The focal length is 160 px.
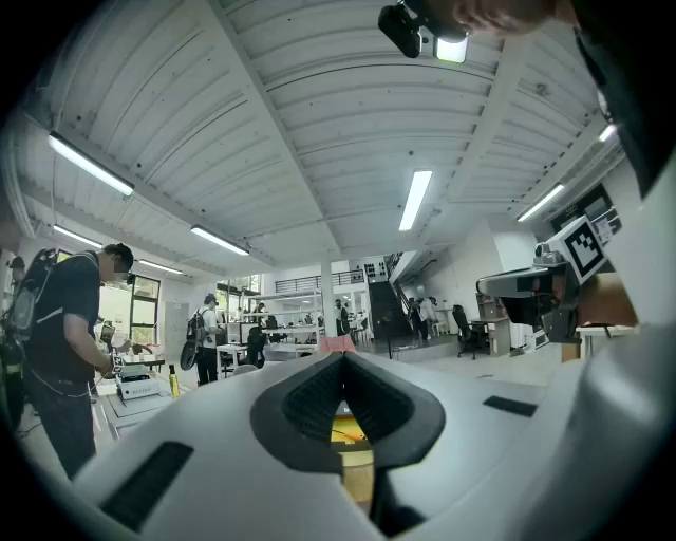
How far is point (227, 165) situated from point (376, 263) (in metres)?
5.453

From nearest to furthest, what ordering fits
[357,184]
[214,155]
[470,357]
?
[214,155] < [357,184] < [470,357]

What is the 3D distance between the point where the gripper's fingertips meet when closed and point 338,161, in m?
2.002

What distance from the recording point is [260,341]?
282.7 centimetres

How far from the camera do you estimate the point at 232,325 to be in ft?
9.511

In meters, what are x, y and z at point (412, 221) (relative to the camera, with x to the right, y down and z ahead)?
(1.071, -0.772, 2.239)

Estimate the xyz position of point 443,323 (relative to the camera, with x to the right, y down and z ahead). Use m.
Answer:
(3.144, 1.593, 4.348)

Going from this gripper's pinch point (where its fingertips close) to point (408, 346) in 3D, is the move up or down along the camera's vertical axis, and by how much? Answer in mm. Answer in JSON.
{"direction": "down", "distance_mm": 1783}

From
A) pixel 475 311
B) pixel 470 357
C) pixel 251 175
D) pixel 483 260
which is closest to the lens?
pixel 251 175

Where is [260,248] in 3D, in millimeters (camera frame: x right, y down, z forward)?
(-1895, -553, 3494)

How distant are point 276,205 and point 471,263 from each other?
14.695 feet

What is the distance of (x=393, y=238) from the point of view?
3.612 m

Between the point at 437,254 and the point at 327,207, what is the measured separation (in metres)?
4.208

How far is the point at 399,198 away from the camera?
2.276m

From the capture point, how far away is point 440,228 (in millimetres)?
3185

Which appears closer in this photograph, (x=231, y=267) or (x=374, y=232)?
(x=374, y=232)

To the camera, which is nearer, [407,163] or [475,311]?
[407,163]

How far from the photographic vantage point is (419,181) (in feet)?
4.789

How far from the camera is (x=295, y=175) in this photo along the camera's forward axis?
1.537 meters

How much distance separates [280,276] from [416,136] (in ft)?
20.302

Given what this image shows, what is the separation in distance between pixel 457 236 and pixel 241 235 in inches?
198.18

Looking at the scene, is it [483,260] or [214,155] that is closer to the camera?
[214,155]

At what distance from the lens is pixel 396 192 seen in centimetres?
216.2

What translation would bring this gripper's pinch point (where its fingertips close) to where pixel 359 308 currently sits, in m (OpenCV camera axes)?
(0.664, 1.257, 5.665)

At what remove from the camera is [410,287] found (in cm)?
584.8

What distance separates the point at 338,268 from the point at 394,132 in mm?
5007

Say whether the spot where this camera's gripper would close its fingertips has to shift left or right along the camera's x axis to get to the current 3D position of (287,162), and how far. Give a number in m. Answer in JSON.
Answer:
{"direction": "left", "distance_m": 0.535}
